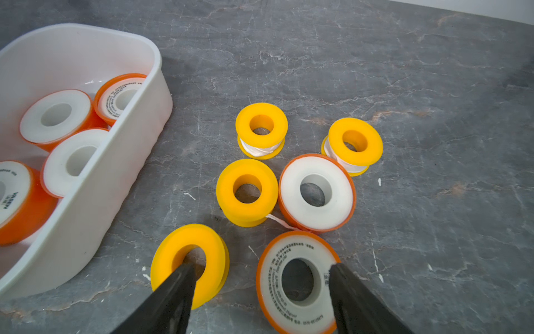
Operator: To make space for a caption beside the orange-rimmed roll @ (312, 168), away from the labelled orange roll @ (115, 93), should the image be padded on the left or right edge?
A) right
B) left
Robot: A
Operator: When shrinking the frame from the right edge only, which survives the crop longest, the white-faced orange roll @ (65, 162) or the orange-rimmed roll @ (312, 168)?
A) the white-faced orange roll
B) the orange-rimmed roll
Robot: A
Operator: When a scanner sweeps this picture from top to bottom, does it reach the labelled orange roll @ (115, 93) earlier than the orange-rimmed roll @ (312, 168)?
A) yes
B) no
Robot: A
